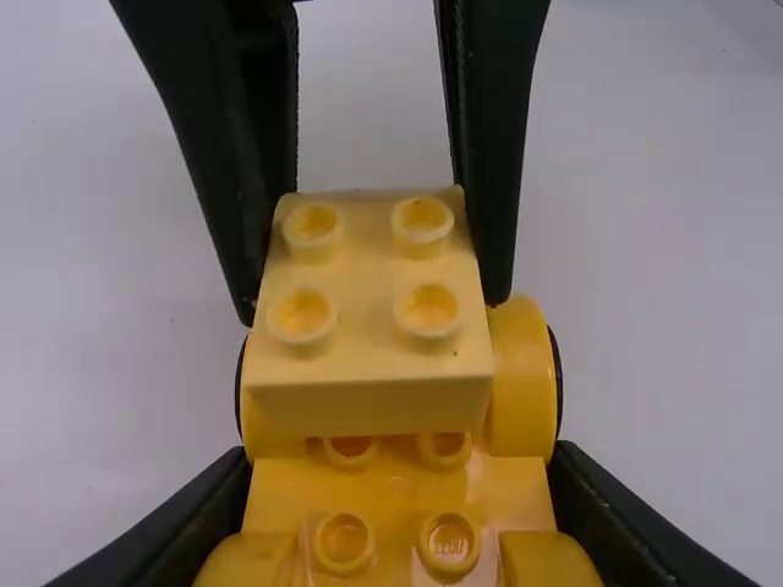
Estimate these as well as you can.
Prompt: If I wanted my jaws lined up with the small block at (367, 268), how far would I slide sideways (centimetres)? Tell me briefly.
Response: Looks like 0.5 centimeters to the left.

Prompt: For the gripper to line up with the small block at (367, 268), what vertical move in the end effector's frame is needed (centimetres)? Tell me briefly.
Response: 4.6 centimeters up in the tool frame.

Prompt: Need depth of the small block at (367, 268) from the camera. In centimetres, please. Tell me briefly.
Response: It's roughly 6.9 centimeters from the lens.

